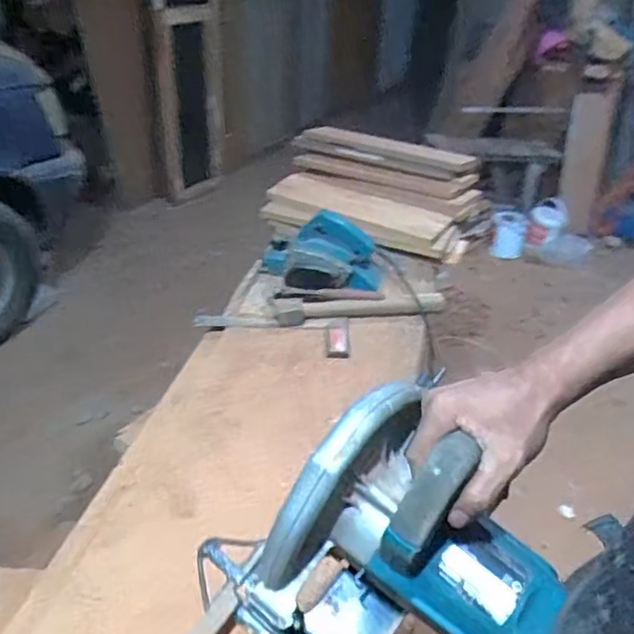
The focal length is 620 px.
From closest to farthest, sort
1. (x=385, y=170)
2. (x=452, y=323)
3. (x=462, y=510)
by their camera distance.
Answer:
1. (x=462, y=510)
2. (x=385, y=170)
3. (x=452, y=323)

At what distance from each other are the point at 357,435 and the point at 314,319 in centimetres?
76.1

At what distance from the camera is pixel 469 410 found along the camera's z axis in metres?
0.454

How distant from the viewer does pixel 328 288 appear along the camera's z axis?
128.3 cm

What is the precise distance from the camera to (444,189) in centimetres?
153.3

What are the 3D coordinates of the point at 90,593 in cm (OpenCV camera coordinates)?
(-28.0, 34.2, 76.4)

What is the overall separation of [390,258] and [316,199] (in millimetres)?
318

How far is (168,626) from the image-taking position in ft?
2.477

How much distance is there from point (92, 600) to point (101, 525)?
0.117 metres

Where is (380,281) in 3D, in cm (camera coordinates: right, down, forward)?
(13.6, -7.5, 132.9)

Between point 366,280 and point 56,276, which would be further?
point 56,276

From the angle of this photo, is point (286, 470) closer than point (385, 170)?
Yes

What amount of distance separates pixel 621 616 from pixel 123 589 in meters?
0.641

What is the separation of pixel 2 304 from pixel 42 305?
17.1cm

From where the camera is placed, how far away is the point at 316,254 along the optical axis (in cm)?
131.7

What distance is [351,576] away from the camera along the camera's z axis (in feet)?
1.783

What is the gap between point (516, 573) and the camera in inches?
18.27

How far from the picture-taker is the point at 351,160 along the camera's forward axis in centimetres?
165.1

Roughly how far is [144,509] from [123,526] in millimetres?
36

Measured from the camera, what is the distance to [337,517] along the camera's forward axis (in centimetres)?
49.7

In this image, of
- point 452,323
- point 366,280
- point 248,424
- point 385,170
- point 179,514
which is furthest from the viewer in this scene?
point 452,323

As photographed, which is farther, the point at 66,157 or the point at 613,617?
the point at 66,157

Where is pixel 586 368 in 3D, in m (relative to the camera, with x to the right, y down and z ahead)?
(0.199, 0.038, 0.456)
